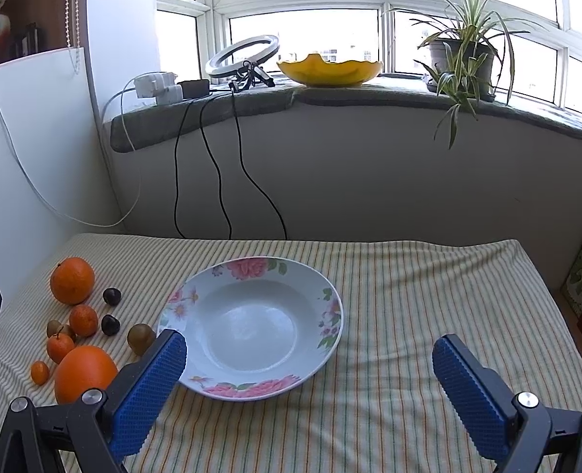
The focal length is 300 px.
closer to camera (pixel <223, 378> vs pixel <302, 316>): Pixel <223, 378>
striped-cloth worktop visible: True
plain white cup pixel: Plain white cup not visible
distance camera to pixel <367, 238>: 581 millimeters
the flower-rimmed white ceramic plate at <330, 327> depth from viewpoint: 251 millimeters
